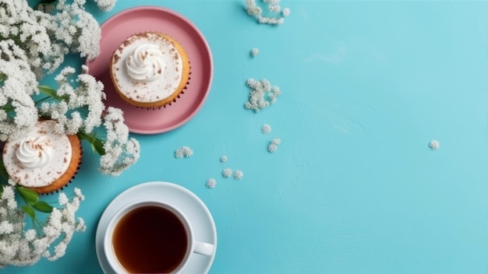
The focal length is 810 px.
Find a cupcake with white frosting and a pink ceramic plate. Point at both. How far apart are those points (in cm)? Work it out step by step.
Cupcake with white frosting: at (150, 70), depth ≈ 81.5 cm
Pink ceramic plate: at (194, 55), depth ≈ 88.2 cm
Offset in the image plane ≈ 4.6 cm
Depth offset = 88.2 - 81.5 = 6.7 cm
Straight-line distance = sqrt(offset in the image plane^2 + depth offset^2) = sqrt(4.6^2 + 6.7^2) = 8.1 cm
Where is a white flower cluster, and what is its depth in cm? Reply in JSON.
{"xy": [118, 145], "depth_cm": 81.0}
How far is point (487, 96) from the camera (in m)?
0.926
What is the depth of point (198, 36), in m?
0.877
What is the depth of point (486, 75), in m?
0.925
